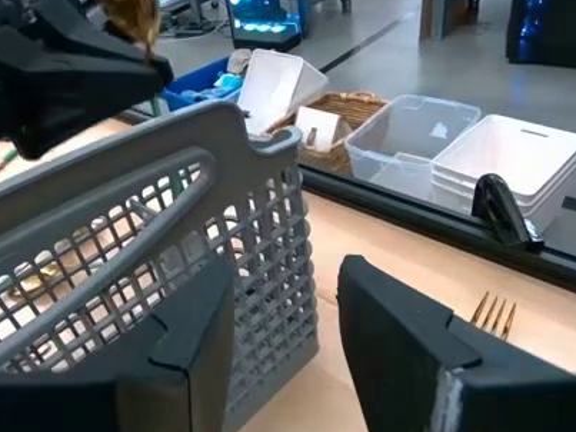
Looking through the camera, point (179, 126) is about 6.1 inches away.
The 3D distance between point (509, 99) and point (489, 258) comes to 98.2 inches.
Relative to the camera, point (378, 115) is deeper than point (563, 346) by 62.3 inches.
How much farther point (509, 99) is than point (520, 354) from the camera: 97.4 inches.
Point (382, 170) is at a depth of 69.7 inches.
The camera is separated from point (489, 258) by 14.0 inches.
Between point (382, 170) and point (179, 126), the distance is 65.5 inches.
